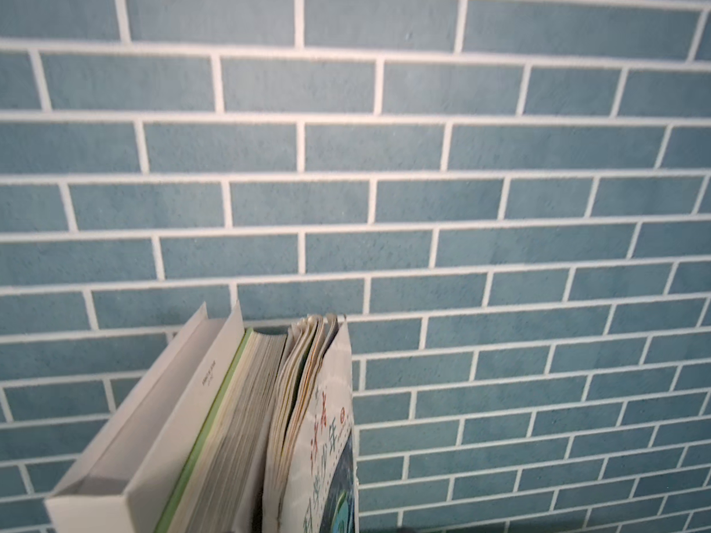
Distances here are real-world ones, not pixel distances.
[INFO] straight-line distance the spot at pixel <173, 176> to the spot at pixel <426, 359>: 29.7cm.
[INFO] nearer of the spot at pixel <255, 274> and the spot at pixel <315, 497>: The spot at pixel <315, 497>.
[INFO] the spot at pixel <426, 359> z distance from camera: 42.1cm.
